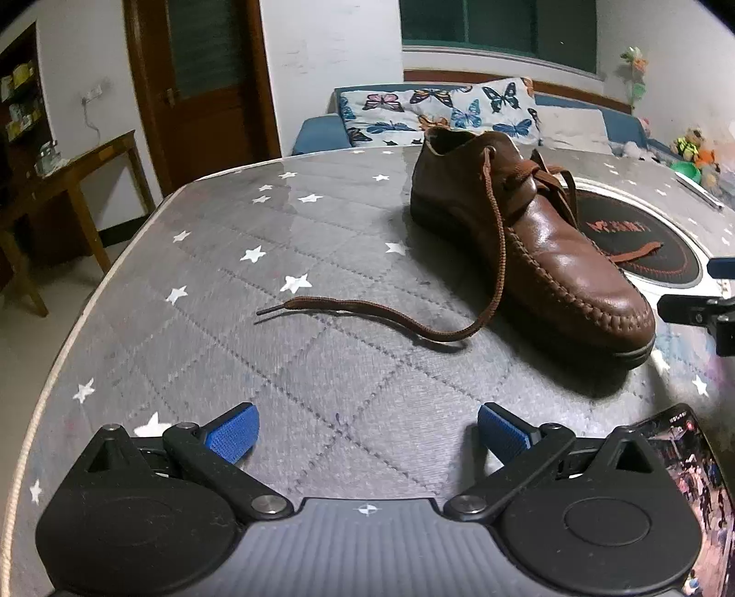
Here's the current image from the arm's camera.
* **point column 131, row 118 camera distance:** 1.5 m
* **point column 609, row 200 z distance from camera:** 0.4 m
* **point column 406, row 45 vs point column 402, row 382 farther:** Point column 406, row 45
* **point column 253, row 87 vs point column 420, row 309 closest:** Point column 420, row 309
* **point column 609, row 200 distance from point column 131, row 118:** 2.5 m
